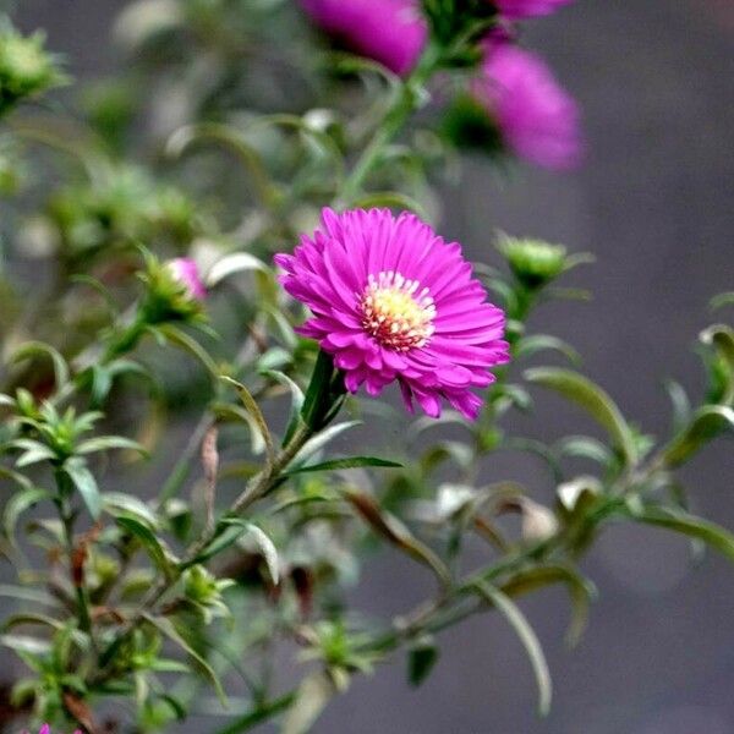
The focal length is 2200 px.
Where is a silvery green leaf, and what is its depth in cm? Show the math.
Location: (524, 637)
Edges: (485, 581), (549, 710)
Size in the image = √((549 - 485)² + (710 - 581)²) = 144 px
Actual size ≈ 2.2 cm
Depth = focal length × actual size / size in the image = 2200 × 2.2 / 144 = 33.6 cm
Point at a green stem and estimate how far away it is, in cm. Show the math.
Location: (207, 538)
Edges: (97, 678), (307, 428)
Size in the image = √((307 - 97)² + (678 - 428)²) = 326 px
Actual size ≈ 4.3 cm
Depth = focal length × actual size / size in the image = 2200 × 4.3 / 326 = 29.0 cm
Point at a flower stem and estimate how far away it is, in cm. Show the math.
Location: (392, 122)
Edges: (338, 208), (438, 47)
Size in the image = √((438 - 338)² + (208 - 47)²) = 190 px
Actual size ≈ 3.0 cm
Depth = focal length × actual size / size in the image = 2200 × 3.0 / 190 = 34.7 cm
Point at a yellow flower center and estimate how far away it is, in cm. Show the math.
Location: (398, 311)
Edges: (368, 278), (425, 345)
Size in the image = √((425 - 368)² + (345 - 278)²) = 88 px
Actual size ≈ 1.1 cm
Depth = focal length × actual size / size in the image = 2200 × 1.1 / 88 = 27.5 cm
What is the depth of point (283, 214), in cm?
38.7
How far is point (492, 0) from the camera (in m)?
0.331
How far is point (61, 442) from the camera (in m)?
0.303
